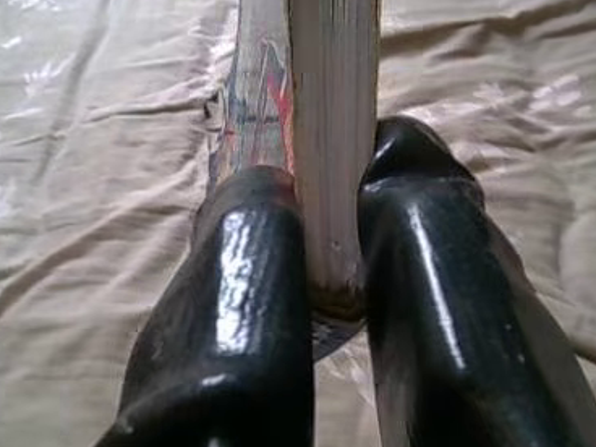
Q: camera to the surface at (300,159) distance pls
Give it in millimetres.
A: 82 mm
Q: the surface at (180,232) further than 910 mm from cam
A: no
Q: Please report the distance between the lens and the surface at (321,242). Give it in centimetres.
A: 8.3 cm
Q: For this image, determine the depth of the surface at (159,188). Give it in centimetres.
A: 55.4 cm
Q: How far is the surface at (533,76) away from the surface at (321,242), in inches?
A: 21.3 in
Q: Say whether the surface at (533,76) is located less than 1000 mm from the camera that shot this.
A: yes
